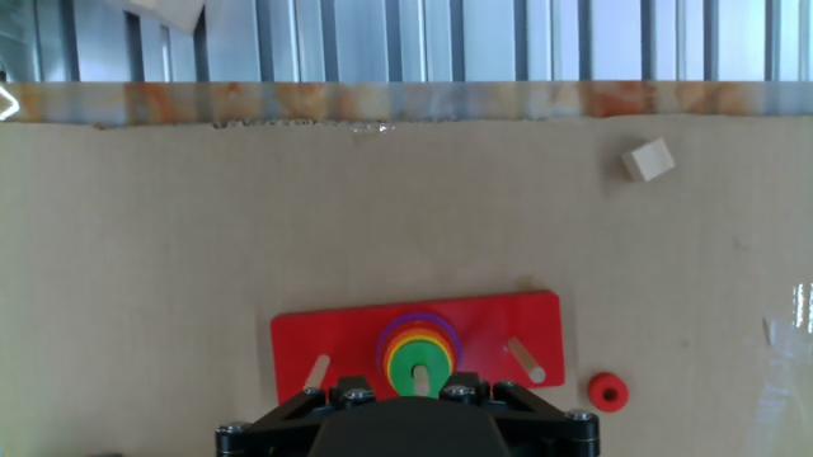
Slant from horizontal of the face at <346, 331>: 1°
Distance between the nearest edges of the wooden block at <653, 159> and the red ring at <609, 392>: 121 millimetres
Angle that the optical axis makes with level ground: 87°
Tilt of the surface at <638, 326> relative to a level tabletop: 0°
